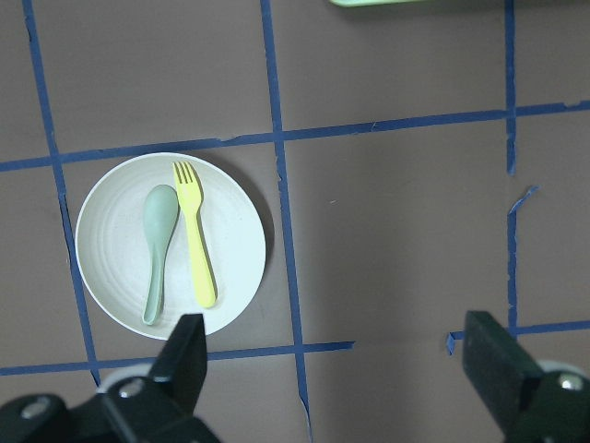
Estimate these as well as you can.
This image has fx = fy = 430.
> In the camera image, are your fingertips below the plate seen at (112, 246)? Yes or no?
Yes.
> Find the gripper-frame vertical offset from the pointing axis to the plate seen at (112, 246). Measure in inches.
Down 2.1 inches.
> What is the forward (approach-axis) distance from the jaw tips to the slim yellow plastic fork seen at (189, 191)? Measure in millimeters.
294 millimeters.
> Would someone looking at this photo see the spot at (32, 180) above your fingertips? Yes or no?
Yes.
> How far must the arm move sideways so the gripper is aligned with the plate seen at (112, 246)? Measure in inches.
Left 8.8 inches.
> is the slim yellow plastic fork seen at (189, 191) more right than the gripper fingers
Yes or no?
No.
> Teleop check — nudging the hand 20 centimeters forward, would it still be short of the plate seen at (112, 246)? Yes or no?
Yes.
